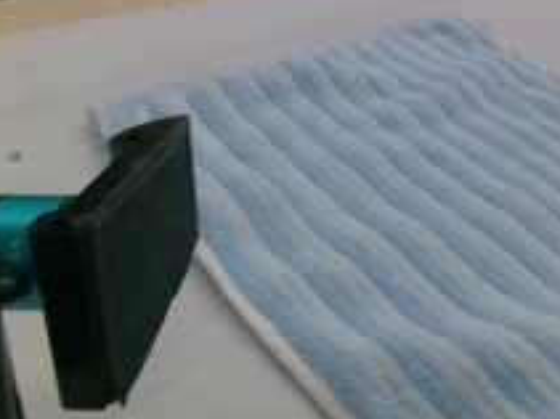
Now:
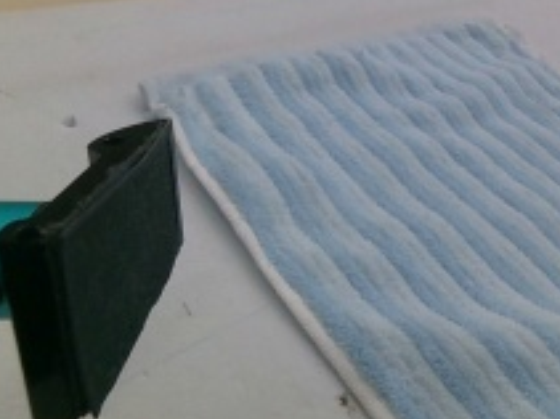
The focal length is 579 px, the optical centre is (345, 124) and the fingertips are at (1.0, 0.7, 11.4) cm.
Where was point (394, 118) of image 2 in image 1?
[362, 122]
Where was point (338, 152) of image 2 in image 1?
[305, 163]
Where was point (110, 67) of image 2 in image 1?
[56, 95]
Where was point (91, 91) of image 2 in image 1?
[36, 122]
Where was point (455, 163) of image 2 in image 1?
[430, 164]
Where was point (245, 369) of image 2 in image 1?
[214, 411]
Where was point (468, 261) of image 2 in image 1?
[450, 266]
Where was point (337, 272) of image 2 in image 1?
[311, 293]
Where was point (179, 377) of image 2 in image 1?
out of view
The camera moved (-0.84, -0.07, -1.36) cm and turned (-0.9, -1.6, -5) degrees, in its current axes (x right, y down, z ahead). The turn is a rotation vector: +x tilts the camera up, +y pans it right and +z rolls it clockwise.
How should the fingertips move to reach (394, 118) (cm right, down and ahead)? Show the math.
In image 1: (362, 122)
Lens distortion: small
Without the rotation = (362, 122) rotated by (0.9, 1.6, 5) degrees = (379, 115)
Disparity in x = 379 − 394 = -15 px
Pixels from centre = 379 − 345 = 34 px
Depth = (focal length × move right − pixels from centre × move ahead) / disparity = (579 × (-0.84) − 34 × (-1.36)) / (-15) = (-486.36 − (-46.24)) / (-15) = -440.12 / (-15) = 29.3 cm
Right of the camera = (x − centre x) × depth / focal length = (394 − 345) × 29.3 / 579 = 2.5 cm
Down from the camera = (y − centre y) × depth / focal length = (118 − 124) × 29.3 / 579 = -0.3 cm
Offset = (right, down, depth) − fingertips = (2.5, -0.3, 29.3) − (1.0, 0.7, 11.4) = (1.5, -1.0, 17.9) cm
Between the fingers? no
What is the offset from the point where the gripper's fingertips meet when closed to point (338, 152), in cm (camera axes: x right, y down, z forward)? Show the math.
In image 1: (305, 163)
Lens distortion: small
Without the rotation = (305, 163) rotated by (0.9, 1.6, 5) degrees = (318, 151)
Disparity in x = 318 − 338 = -20 px
Pixels from centre = 318 − 345 = -27 px
Depth = (focal length × move right − pixels from centre × move ahead) / disparity = (579 × (-0.84) − (-27) × (-1.36)) / (-20) = (-486.36 − 36.72) / (-20) = -523.08 / (-20) = 26.2 cm
Right of the camera = (x − centre x) × depth / focal length = (338 − 345) × 26.2 / 579 = -0.3 cm
Down from the camera = (y − centre y) × depth / focal length = (152 − 124) × 26.2 / 579 = 1.3 cm
Offset = (right, down, depth) − fingertips = (-0.3, 1.3, 26.2) − (1.0, 0.7, 11.4) = (-1.3, 0.6, 14.8) cm
Between the fingers? no
